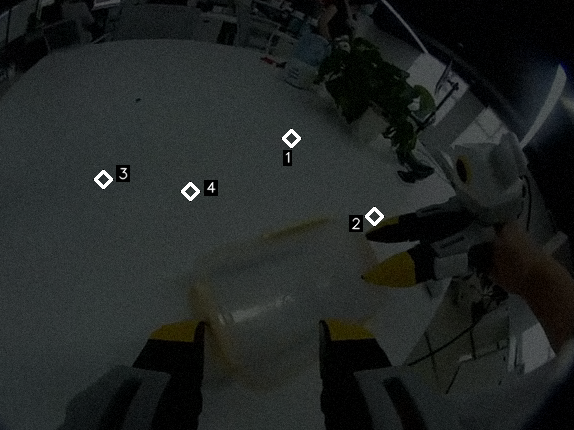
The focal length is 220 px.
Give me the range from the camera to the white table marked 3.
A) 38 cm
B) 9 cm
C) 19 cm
C
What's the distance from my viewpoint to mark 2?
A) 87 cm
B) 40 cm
B
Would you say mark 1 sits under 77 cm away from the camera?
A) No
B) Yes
B
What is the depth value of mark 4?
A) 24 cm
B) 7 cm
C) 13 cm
A
